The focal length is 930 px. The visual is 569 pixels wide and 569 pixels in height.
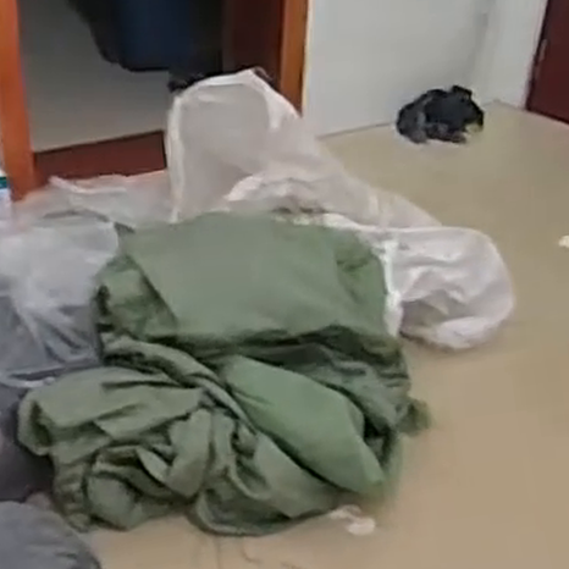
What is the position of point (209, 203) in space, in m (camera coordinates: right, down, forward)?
(-0.148, -0.157, 1.902)

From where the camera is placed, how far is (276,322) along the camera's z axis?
59.82 inches

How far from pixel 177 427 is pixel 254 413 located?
0.126 meters

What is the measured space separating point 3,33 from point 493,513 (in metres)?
1.412

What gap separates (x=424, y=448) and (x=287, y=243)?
0.516 m

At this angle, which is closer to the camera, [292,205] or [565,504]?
[565,504]

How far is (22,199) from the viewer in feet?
7.297

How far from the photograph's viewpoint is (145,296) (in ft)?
4.682

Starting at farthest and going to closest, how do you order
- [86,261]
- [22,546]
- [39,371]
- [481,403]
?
[481,403] → [86,261] → [39,371] → [22,546]

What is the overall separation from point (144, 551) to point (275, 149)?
77.5 centimetres

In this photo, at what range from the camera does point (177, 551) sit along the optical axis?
126.4cm

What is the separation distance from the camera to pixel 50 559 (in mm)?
1030

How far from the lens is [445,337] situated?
1740mm

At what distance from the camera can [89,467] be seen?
1293mm

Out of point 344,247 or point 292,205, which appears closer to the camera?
point 344,247

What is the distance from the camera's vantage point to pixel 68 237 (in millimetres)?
1489

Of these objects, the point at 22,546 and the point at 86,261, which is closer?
the point at 22,546

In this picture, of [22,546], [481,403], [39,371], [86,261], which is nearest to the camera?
[22,546]

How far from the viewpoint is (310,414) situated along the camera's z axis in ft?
4.488

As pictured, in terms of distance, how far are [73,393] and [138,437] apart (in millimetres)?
107

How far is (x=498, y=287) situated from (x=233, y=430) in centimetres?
69.5

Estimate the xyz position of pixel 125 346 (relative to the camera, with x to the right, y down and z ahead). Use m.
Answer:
(-0.240, 0.096, 1.423)

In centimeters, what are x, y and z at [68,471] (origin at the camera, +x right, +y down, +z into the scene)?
(-30.0, 26.3, 129.2)
